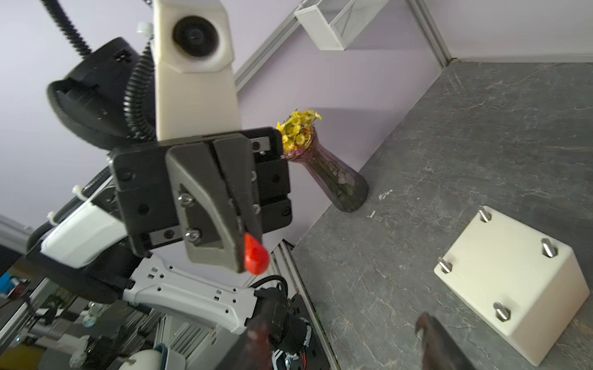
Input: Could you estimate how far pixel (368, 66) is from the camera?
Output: approximately 75.9 centimetres
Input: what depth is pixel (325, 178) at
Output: approximately 67.1 centimetres
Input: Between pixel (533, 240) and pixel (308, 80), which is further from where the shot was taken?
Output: pixel (308, 80)
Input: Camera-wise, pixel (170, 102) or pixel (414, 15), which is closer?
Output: pixel (170, 102)
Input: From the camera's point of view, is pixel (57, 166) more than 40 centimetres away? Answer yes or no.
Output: yes
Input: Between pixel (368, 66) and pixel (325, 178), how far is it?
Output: approximately 33.3 centimetres
